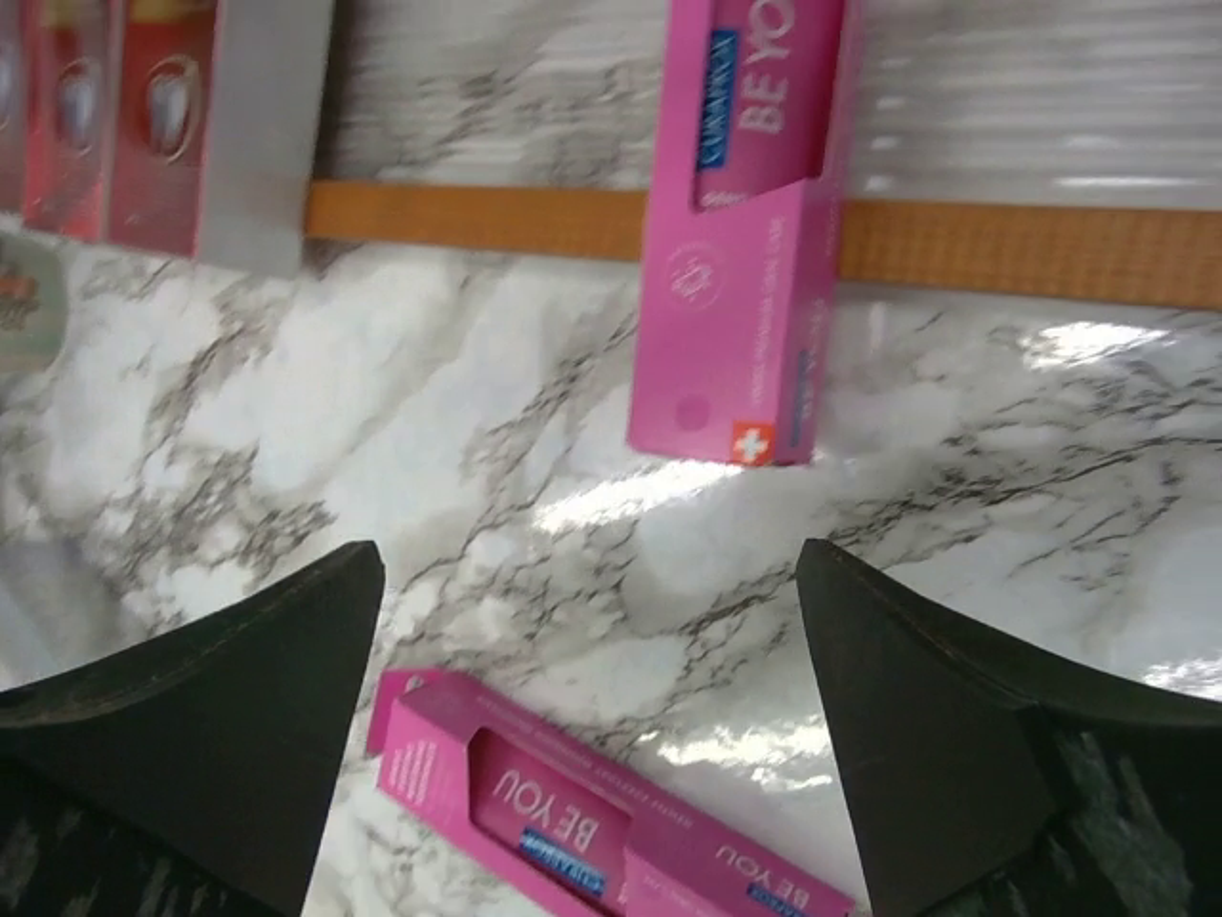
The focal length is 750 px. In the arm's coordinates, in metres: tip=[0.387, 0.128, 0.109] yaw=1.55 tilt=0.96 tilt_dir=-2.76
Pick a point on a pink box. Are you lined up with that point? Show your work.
Pink box: pixel (760, 71)
Where the gripper would land if lowered vertically: (747, 520)
Offset right in the image ~ 0.025 m
Offset up in the image ~ 0.107 m
Image right, in the arm's axes = (cos(yaw), sin(yaw)) = (cos(1.55), sin(1.55)) = (0.021, 1.000)
Image up, in the arm's axes = (-sin(yaw), cos(yaw)) = (-1.000, 0.021)
Move = offset right * image right + offset up * image up = 0.025 * (0.021, 1.000) + 0.107 * (-1.000, 0.021) = (-0.106, 0.027) m
New position = tip + move = (0.387, 0.128) + (-0.106, 0.027) = (0.281, 0.155) m
Distance to move = sqrt((-0.106)**2 + 0.027**2) = 0.109 m
Lined up (within 0.02 m)? 0.109 >= 0.02, so no
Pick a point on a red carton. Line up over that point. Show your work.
Red carton: pixel (69, 33)
Where the gripper would land if lowered vertically: (747, 520)
Offset right in the image ~ -0.231 m
Offset up in the image ~ 0.178 m
Image right, in the arm's axes = (cos(yaw), sin(yaw)) = (cos(1.55), sin(1.55)) = (0.021, 1.000)
Image up, in the arm's axes = (-sin(yaw), cos(yaw)) = (-1.000, 0.021)
Move = offset right * image right + offset up * image up = -0.231 * (0.021, 1.000) + 0.178 * (-1.000, 0.021) = (-0.183, -0.227) m
New position = tip + move = (0.387, 0.128) + (-0.183, -0.227) = (0.204, -0.099) m
Distance to move = sqrt((-0.183)**2 + (-0.227)**2) = 0.292 m
Lined up to begin with (within 0.02 m)? 0.292 >= 0.02, so no
